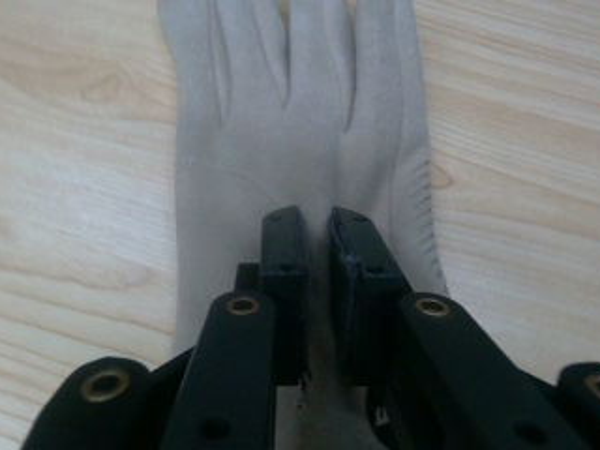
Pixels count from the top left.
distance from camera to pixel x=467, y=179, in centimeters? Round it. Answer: Approximately 14 cm
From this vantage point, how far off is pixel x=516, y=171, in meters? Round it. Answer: Approximately 0.14 m
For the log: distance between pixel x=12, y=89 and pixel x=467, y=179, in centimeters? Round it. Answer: Approximately 16 cm
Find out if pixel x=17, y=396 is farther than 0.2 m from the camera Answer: No
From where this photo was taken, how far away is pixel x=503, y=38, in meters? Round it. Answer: Approximately 0.17 m
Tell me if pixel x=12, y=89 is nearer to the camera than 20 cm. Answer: Yes
